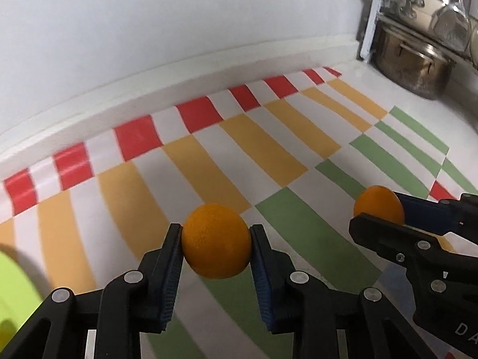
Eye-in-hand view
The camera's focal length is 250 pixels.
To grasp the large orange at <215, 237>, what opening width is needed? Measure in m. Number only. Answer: 0.030
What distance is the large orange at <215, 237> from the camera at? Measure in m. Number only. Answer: 0.098
